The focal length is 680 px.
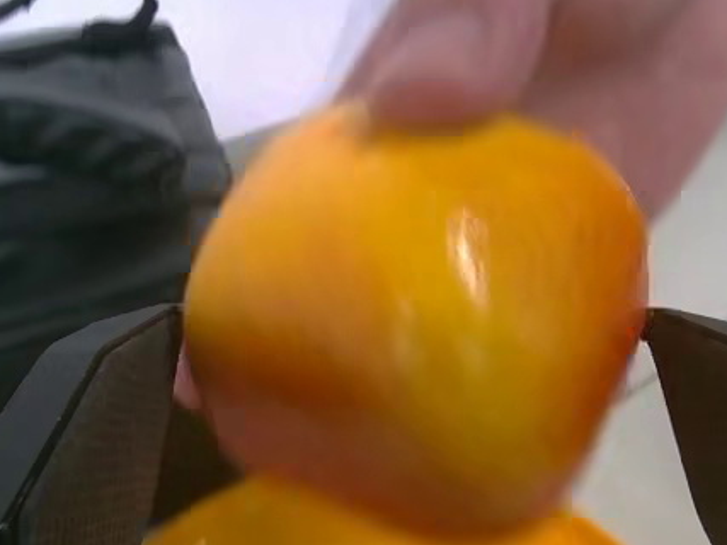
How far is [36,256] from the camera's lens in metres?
0.251

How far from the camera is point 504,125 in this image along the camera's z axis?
9.6 cm

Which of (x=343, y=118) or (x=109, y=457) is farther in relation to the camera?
(x=343, y=118)

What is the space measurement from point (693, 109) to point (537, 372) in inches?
3.26

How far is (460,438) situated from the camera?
8.0 centimetres

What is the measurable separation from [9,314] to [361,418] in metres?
0.185

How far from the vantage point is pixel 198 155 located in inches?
11.66

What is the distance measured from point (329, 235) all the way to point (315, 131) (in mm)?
22

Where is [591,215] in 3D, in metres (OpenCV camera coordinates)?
(0.031, -0.008, 0.092)

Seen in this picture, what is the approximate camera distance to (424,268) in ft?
0.264

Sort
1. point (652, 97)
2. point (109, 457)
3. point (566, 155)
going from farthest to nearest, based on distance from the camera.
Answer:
1. point (652, 97)
2. point (566, 155)
3. point (109, 457)

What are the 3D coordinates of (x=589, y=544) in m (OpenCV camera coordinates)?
(0.076, 0.091, 0.225)

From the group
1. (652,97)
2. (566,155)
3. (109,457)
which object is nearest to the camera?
(109,457)

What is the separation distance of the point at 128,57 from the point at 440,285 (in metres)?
0.422

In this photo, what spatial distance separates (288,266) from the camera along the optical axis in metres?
0.089

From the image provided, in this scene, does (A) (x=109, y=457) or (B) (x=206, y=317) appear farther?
(B) (x=206, y=317)

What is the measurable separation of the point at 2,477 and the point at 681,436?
8.2 cm

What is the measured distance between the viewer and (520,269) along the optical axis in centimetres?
8.3

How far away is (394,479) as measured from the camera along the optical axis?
0.283 ft

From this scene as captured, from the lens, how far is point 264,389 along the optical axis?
3.72 inches

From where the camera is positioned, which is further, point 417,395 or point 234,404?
point 234,404

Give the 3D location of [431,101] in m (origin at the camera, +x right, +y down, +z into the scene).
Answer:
(0.009, -0.023, 0.091)

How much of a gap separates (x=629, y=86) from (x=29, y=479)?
0.396 ft
